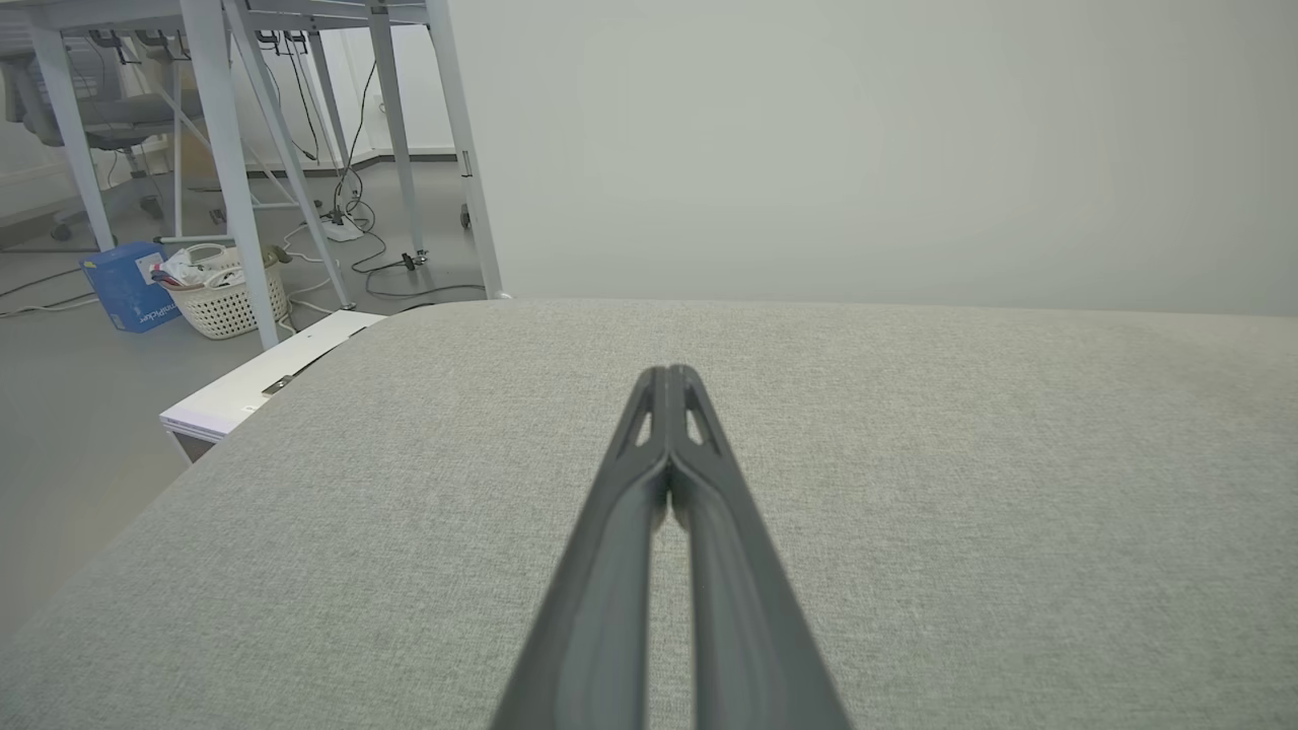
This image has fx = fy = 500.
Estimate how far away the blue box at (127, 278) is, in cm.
128.1
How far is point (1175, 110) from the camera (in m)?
0.518
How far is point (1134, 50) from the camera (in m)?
0.498
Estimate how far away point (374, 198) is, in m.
2.303
